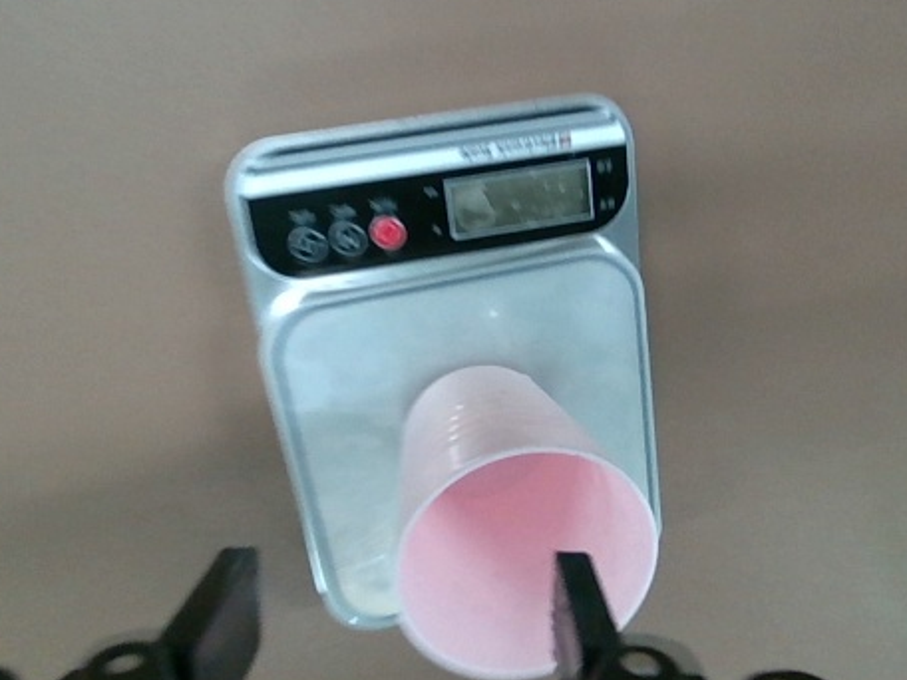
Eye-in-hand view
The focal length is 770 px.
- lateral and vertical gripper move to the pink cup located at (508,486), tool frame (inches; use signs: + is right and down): 1.2, 0.8
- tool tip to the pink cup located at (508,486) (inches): 5.1
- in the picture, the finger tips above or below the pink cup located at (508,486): below
